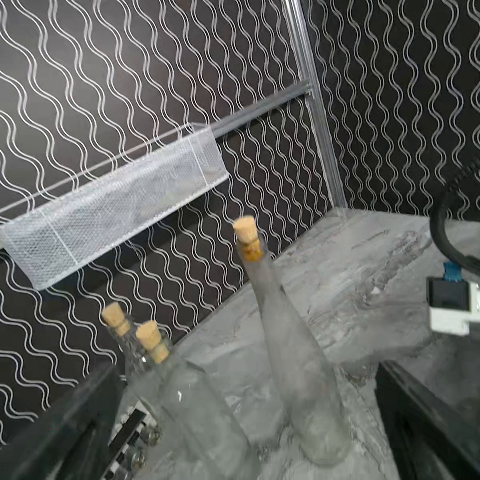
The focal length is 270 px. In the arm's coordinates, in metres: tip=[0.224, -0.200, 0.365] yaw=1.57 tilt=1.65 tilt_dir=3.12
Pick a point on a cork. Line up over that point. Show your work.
Cork: at (113, 315)
Going straight down, the gripper lands: below the image
Gap right in the image ~ -0.211 m
Gap up in the image ~ 0.205 m
Image right, in the arm's axes = (cos(yaw), sin(yaw)) = (cos(1.57), sin(1.57)) = (0.001, 1.000)
Image up, in the arm's axes = (-sin(yaw), cos(yaw)) = (-1.000, 0.001)
Move = gap right * image right + gap up * image up = -0.211 * (0.001, 1.000) + 0.205 * (-1.000, 0.001) = (-0.205, -0.211) m
New position = tip + move = (0.224, -0.200) + (-0.205, -0.211) = (0.019, -0.411) m
Length of the move = sqrt((-0.205)**2 + (-0.211)**2) = 0.294 m
Lined up already (within 0.02 m)? 0.294 >= 0.02, so no
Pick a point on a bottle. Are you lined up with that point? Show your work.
Bottle: at (193, 404)
Going straight down, the gripper lands: below the image
Gap right in the image ~ -0.130 m
Gap up in the image ~ 0.141 m
Image right, in the arm's axes = (cos(yaw), sin(yaw)) = (cos(1.57), sin(1.57)) = (0.001, 1.000)
Image up, in the arm's axes = (-sin(yaw), cos(yaw)) = (-1.000, 0.001)
Move = gap right * image right + gap up * image up = -0.130 * (0.001, 1.000) + 0.141 * (-1.000, 0.001) = (-0.141, -0.130) m
New position = tip + move = (0.224, -0.200) + (-0.141, -0.130) = (0.083, -0.330) m
Length of the move = sqrt((-0.141)**2 + (-0.130)**2) = 0.192 m
Lined up (within 0.02 m)? 0.192 >= 0.02, so no
